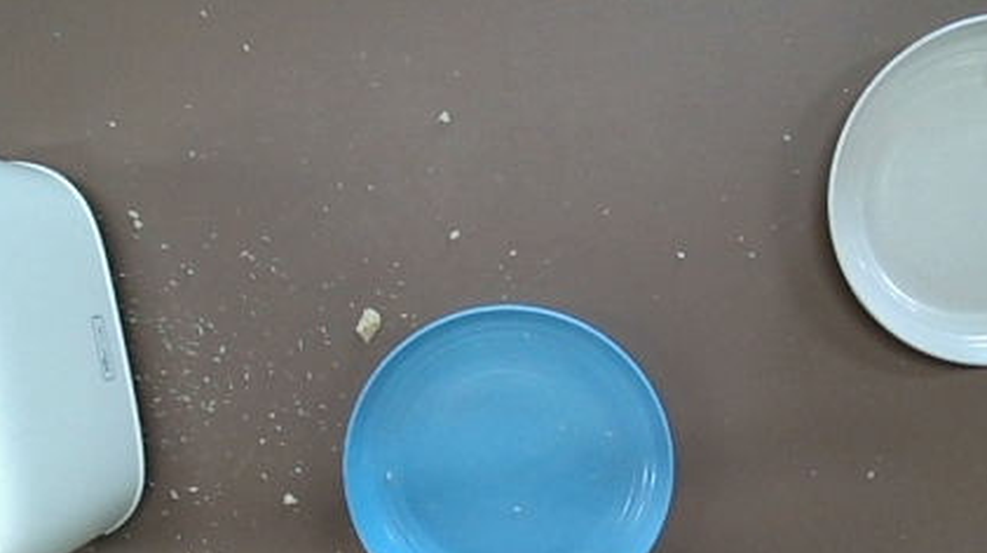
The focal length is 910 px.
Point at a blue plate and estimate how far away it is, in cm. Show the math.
Position in the image: (509, 446)
Edge pixels: (345, 466), (671, 466)
Apparent size = 671 - 345 = 326 px
Physical size ~ 19.7 cm
Distance from the camera = focal length * physical size / apparent size = 910 * 19.7 / 326 = 55.0 cm
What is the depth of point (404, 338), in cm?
56.1
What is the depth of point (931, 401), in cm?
55.9
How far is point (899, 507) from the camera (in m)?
0.569
